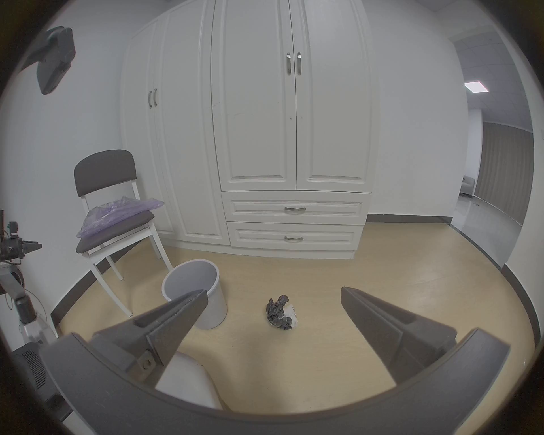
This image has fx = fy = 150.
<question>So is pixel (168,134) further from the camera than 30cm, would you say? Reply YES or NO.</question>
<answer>YES</answer>
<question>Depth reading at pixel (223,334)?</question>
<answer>48.7cm</answer>
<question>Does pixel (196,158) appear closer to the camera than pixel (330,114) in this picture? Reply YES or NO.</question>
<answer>NO</answer>
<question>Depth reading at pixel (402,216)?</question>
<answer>122.1cm</answer>
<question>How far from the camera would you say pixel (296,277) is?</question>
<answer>77.7cm</answer>
